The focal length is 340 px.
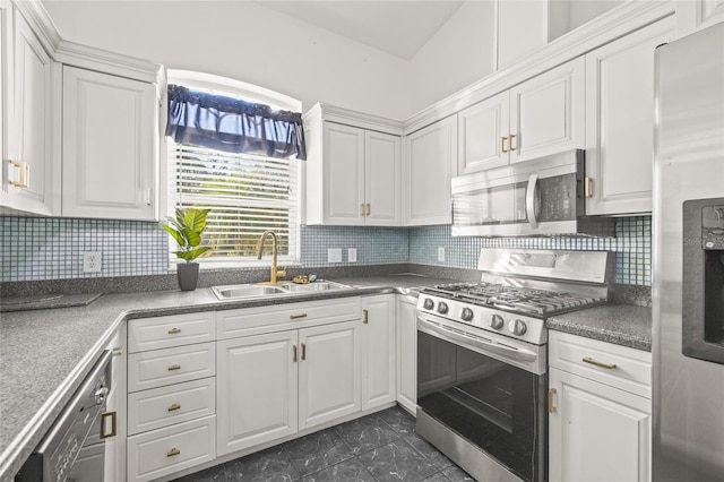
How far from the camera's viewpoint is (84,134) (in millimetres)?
1829

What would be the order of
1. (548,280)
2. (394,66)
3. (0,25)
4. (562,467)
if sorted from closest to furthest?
(0,25)
(562,467)
(548,280)
(394,66)

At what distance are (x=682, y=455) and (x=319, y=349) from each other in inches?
67.6

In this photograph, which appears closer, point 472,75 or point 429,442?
point 429,442

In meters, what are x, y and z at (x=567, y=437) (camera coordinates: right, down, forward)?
(0.88, 0.84, 1.47)

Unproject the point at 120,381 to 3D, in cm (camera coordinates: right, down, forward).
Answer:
(-114, 66, 161)

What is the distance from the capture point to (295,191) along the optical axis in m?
2.96

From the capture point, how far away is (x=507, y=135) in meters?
2.11

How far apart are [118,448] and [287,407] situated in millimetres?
859

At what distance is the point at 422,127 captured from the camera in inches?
110

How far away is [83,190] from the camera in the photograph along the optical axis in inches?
72.3

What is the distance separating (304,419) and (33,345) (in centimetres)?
150

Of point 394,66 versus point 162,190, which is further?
point 394,66

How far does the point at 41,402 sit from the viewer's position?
743mm

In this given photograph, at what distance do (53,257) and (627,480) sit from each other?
3.01 metres

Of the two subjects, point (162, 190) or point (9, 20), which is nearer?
point (9, 20)

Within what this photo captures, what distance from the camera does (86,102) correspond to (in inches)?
71.9

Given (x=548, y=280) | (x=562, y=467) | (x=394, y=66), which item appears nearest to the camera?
(x=562, y=467)

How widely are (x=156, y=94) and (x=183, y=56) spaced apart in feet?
1.98

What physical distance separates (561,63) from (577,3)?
65 cm

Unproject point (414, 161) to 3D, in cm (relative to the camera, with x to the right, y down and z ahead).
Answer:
(45, -68, 291)

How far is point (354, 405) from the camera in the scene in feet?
7.78

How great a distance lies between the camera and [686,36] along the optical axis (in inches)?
41.2
